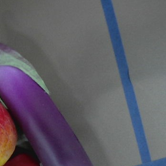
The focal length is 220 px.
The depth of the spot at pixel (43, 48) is 211 millimetres.
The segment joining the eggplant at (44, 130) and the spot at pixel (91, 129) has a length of 55 millimetres.
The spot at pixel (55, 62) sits 213 millimetres from the camera.
